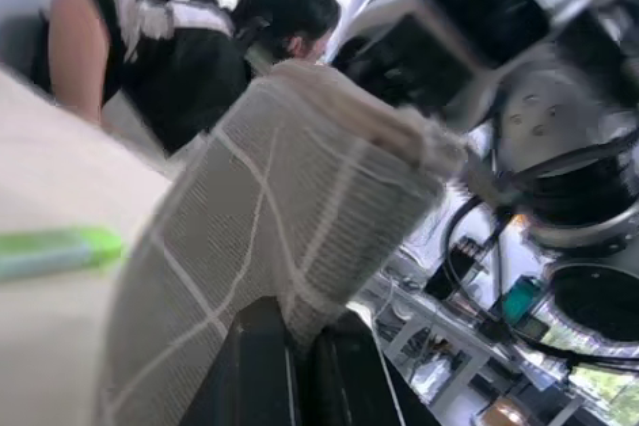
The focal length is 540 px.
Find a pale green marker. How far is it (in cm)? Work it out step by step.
Location: (37, 248)
Endpoints: (37, 231), (40, 275)
Apparent size = sqrt((40 - 37)^2 + (275 - 231)^2) = 44 px
Physical size ≈ 2.4 cm
Depth = focal length * physical size / apparent size = 540 * 2.4 / 44 = 29.5 cm
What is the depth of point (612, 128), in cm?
24.6
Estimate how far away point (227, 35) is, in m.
0.978
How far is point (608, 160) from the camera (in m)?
0.268
